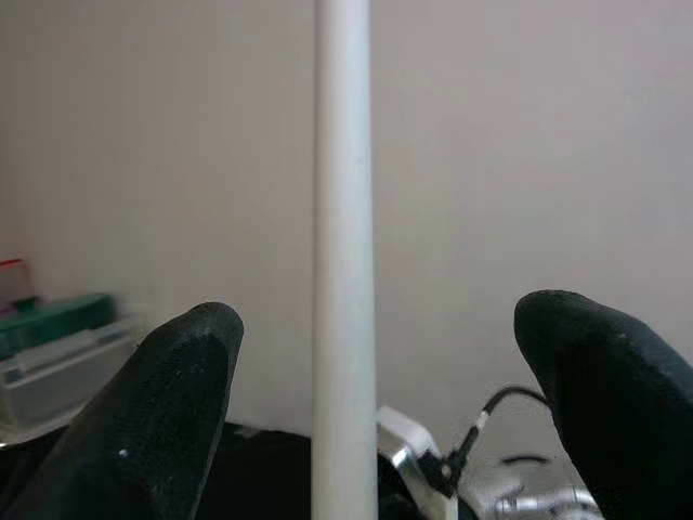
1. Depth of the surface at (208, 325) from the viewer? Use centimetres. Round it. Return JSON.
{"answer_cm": 8}
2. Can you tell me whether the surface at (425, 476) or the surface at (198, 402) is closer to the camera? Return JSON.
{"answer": "surface at (198, 402)"}
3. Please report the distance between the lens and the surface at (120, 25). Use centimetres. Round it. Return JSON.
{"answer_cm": 82}
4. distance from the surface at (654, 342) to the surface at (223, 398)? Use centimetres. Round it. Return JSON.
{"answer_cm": 7}
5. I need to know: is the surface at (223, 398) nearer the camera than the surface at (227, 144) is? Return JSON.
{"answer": true}
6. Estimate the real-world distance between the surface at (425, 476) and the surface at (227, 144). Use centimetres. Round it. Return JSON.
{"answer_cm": 67}
